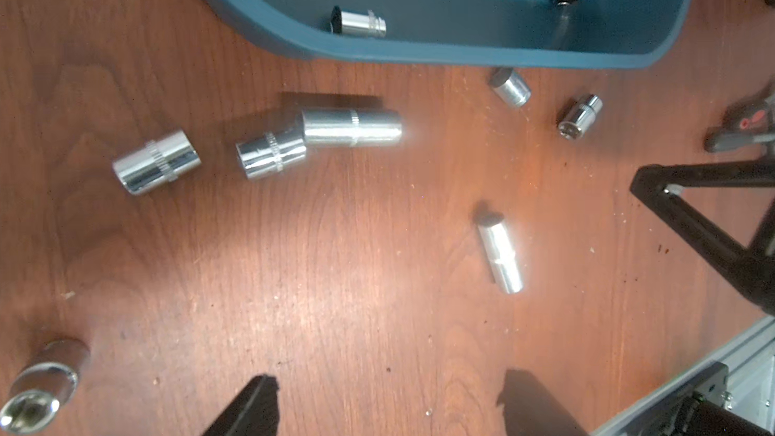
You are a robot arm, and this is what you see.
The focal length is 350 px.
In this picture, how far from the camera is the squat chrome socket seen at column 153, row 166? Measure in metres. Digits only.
0.124
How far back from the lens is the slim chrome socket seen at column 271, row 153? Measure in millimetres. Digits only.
141
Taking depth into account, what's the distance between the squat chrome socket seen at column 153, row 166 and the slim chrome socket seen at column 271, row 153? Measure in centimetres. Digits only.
4.0
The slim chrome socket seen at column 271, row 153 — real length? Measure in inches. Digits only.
1.0
